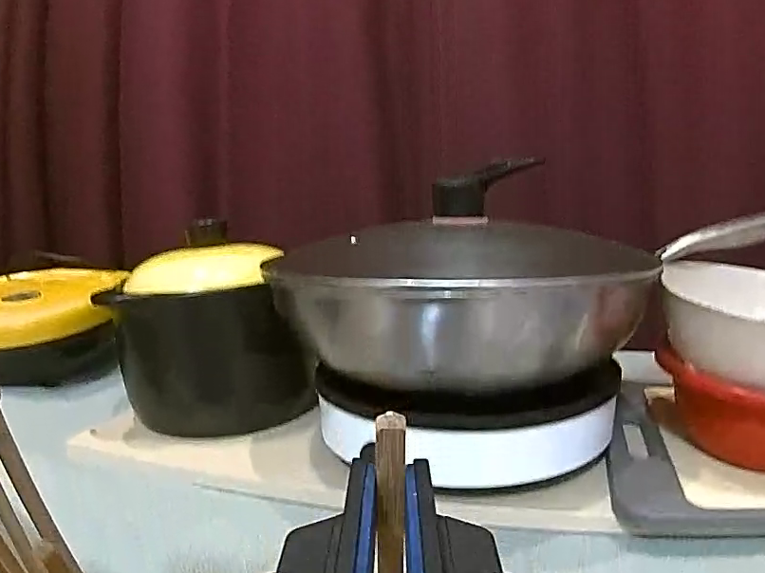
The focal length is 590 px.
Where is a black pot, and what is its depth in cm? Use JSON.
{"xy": [213, 360], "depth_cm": 52.1}
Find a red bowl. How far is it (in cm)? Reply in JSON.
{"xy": [751, 430], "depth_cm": 36.7}
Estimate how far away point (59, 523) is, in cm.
43.7
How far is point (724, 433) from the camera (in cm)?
38.8
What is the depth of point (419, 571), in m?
0.087
